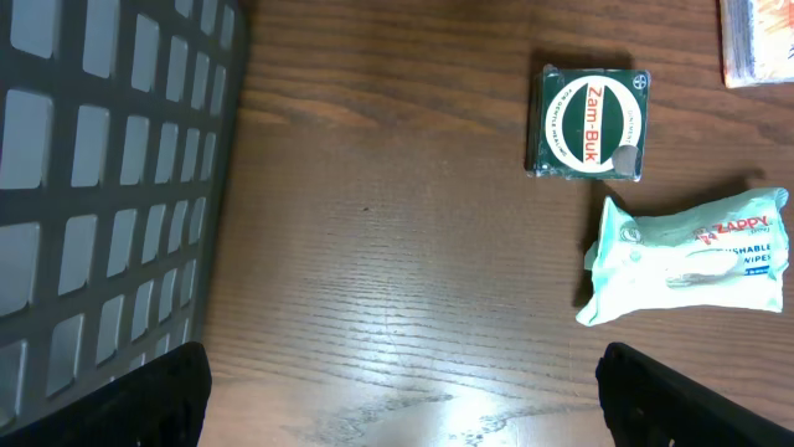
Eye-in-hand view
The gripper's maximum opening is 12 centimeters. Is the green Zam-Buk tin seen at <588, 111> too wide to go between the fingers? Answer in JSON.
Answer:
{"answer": false}
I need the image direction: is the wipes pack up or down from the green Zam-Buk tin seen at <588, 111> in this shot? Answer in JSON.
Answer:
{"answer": "down"}
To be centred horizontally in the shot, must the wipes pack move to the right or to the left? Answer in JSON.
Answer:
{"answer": "left"}
